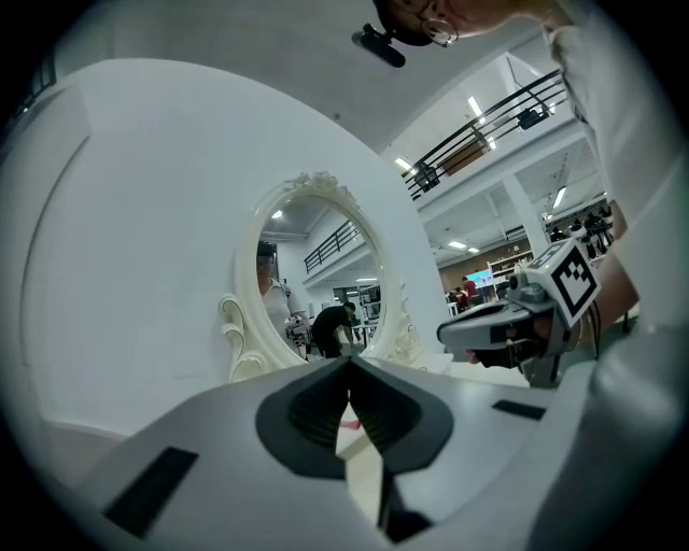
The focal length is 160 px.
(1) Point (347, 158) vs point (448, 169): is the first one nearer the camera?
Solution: Yes.
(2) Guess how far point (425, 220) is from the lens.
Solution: About 271.0 centimetres.
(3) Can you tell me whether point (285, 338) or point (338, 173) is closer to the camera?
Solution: Point (285, 338).
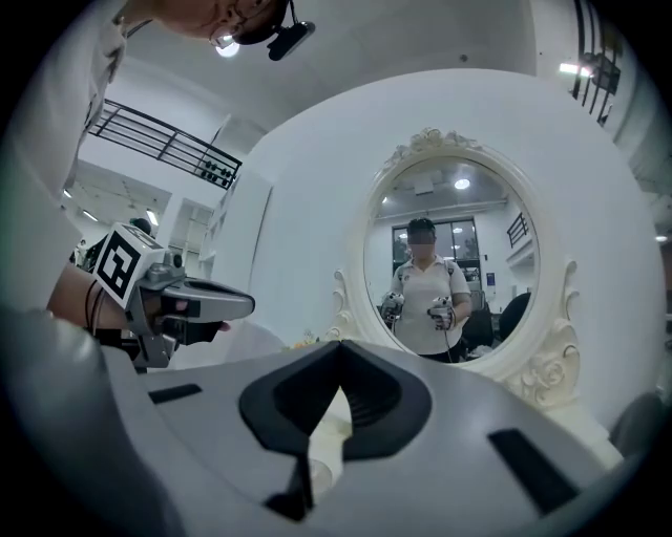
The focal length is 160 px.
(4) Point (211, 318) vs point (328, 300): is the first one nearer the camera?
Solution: Yes.
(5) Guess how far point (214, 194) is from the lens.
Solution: About 215.7 centimetres.
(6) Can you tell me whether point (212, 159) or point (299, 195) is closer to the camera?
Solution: Point (299, 195).
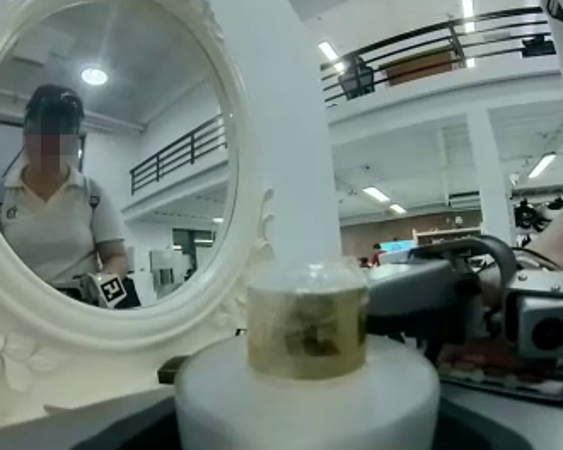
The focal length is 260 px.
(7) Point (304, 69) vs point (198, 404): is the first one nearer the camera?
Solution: No.
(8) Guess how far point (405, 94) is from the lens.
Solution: About 239.9 centimetres.
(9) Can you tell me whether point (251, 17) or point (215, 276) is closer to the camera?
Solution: Point (215, 276).
